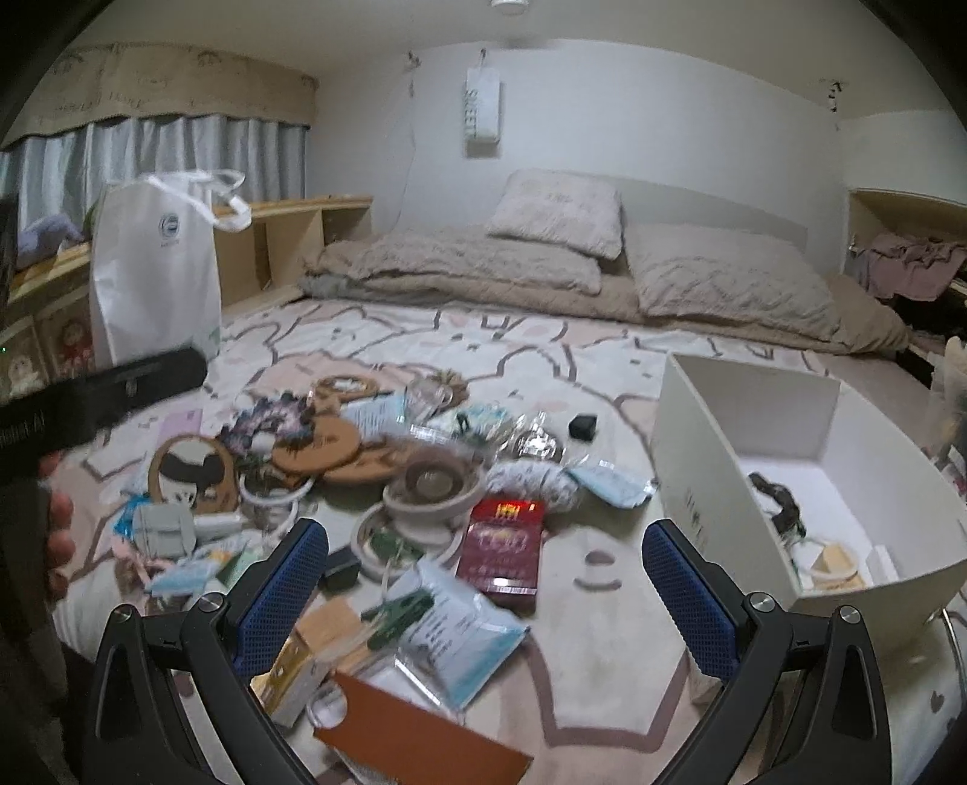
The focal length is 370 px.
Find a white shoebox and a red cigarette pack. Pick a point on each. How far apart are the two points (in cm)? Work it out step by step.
White shoebox: pixel (695, 477), depth ~ 23.6 cm
Red cigarette pack: pixel (502, 547), depth ~ 24.9 cm
Difference in the image plane ~ 14.7 cm
Depth difference = 24.9 - 23.6 = 1.3 cm
Straight-line distance = sqrt(difference in the image plane**2 + depth difference**2) = sqrt(14.7**2 + 1.3**2) = 14.8 cm
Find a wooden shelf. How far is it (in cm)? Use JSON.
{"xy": [284, 242], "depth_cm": 100.6}
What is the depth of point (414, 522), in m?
0.272
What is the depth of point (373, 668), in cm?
18.0
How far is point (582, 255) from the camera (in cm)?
94.7
